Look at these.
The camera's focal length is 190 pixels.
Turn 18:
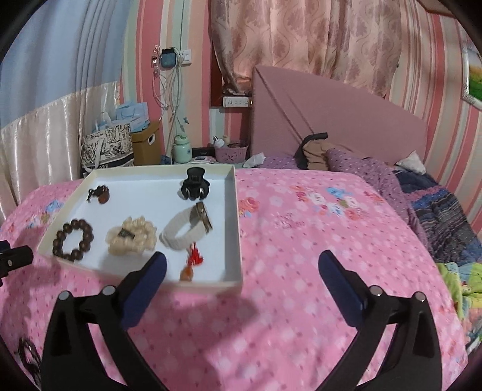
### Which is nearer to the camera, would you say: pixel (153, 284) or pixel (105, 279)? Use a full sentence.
Measured from the camera, the closer of pixel (153, 284) and pixel (105, 279) is pixel (153, 284).

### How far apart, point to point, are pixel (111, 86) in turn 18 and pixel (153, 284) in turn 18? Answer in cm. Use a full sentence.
The Euclidean distance from pixel (111, 86) in turn 18 to pixel (153, 284) in turn 18 measures 121.5 cm.

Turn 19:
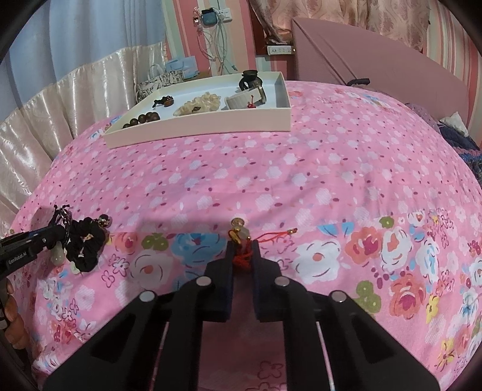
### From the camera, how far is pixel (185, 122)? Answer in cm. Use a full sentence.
Relative to the camera, pixel (185, 122) sits at a depth of 23.8 cm.

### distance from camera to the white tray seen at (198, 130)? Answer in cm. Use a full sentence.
The distance from the camera to the white tray seen at (198, 130) comes out to 24.9 cm.

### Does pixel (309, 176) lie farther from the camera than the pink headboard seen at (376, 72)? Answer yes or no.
no

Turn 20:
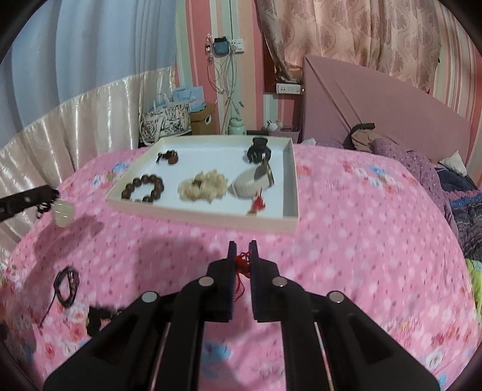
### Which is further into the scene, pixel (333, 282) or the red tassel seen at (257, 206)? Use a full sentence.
Between the red tassel seen at (257, 206) and pixel (333, 282), the one that lies farther from the camera is the red tassel seen at (257, 206).

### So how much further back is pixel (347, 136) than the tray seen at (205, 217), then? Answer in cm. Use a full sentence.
The camera's distance to pixel (347, 136) is greater than its distance to the tray seen at (205, 217) by 70.7 cm.

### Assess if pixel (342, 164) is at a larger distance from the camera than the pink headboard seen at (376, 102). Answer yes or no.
no

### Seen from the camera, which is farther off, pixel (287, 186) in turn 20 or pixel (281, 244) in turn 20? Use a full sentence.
Between pixel (287, 186) in turn 20 and pixel (281, 244) in turn 20, the object deeper in the scene is pixel (287, 186) in turn 20.

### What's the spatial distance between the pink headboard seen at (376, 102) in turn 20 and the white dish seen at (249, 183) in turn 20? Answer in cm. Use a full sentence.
The Euclidean distance from the pink headboard seen at (376, 102) in turn 20 to the white dish seen at (249, 183) in turn 20 measures 114.7 cm.

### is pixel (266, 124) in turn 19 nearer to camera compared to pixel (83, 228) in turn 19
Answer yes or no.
no

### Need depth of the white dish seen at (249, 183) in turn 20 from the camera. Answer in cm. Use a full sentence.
The depth of the white dish seen at (249, 183) in turn 20 is 28.5 cm.

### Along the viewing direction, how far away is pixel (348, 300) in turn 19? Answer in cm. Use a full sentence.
Pixel (348, 300) in turn 19 has a depth from the camera of 5.6 cm.

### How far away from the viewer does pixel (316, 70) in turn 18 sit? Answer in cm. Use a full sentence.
The estimated depth of pixel (316, 70) in turn 18 from the camera is 91.1 cm.

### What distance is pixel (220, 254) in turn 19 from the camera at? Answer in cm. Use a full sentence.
Relative to the camera, pixel (220, 254) in turn 19 sits at a depth of 13.0 cm.

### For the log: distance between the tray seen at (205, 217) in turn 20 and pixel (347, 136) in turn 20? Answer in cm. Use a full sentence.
Going straight from the tray seen at (205, 217) in turn 20 to pixel (347, 136) in turn 20 covers 107.6 cm.

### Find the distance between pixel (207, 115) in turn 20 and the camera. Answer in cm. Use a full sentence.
Relative to the camera, pixel (207, 115) in turn 20 sits at a depth of 99.3 cm.

